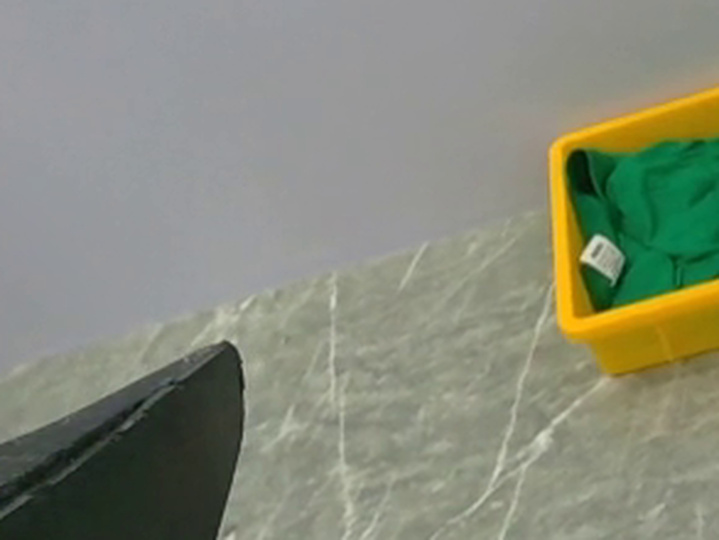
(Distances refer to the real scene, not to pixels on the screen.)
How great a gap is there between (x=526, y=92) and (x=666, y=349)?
0.268 meters

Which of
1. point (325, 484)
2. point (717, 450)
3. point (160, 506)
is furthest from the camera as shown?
point (325, 484)

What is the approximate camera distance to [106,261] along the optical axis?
37.68 inches

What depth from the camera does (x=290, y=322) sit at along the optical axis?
0.882 m

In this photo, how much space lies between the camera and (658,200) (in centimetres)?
71.6

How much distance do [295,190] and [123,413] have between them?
765 millimetres

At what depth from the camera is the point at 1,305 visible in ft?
3.313

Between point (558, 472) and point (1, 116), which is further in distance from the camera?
point (1, 116)

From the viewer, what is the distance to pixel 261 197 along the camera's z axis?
887 millimetres

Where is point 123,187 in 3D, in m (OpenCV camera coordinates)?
(-0.204, -0.073, 0.903)

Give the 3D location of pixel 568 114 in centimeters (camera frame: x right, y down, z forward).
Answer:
(17.4, -13.1, 79.0)

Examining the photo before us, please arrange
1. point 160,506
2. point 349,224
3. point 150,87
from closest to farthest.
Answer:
1. point 160,506
2. point 150,87
3. point 349,224

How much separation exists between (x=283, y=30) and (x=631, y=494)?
1.480 feet

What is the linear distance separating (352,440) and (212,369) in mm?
590

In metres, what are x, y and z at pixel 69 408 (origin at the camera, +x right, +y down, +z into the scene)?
(-0.258, 0.126, 0.939)

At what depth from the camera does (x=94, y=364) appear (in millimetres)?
979

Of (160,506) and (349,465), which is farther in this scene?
(349,465)

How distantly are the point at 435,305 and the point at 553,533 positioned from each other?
27.0cm

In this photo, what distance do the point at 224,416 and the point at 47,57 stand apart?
74.9 cm

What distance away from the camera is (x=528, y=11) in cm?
74.2

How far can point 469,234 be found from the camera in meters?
0.860

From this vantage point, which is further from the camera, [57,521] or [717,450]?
[717,450]

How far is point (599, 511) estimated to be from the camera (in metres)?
0.568
